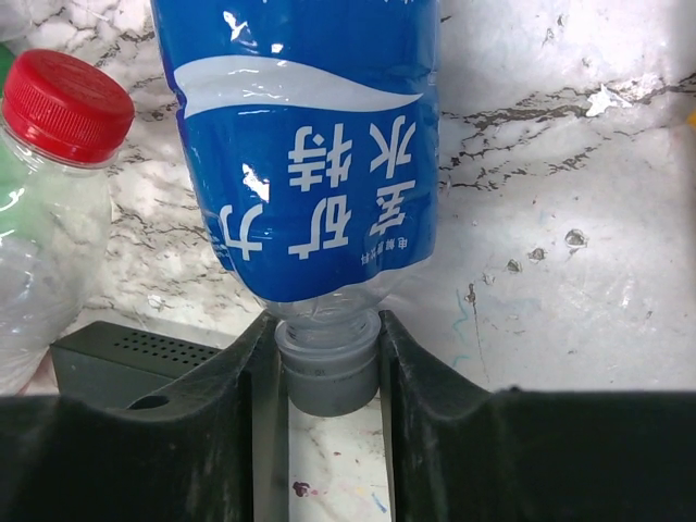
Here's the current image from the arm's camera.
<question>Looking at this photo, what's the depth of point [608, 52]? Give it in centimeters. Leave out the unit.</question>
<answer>10.9</answer>
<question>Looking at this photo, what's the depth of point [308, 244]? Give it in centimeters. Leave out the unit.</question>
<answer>9.2</answer>
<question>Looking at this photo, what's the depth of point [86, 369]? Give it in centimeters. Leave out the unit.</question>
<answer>17.3</answer>
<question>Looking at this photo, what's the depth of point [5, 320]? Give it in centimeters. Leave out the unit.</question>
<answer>14.9</answer>
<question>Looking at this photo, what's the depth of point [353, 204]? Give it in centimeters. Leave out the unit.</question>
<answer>9.2</answer>
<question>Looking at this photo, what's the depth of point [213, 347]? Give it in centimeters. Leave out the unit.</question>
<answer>18.1</answer>
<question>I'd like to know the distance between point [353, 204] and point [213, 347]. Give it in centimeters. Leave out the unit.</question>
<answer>11.7</answer>
